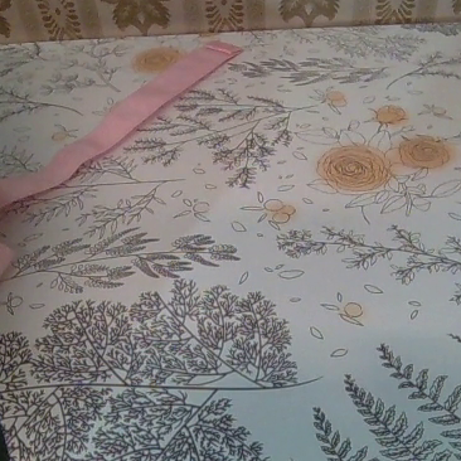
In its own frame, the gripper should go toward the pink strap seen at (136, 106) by 0.065 meters left and 0.019 meters up.
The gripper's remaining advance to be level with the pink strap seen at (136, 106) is 0.248 meters.
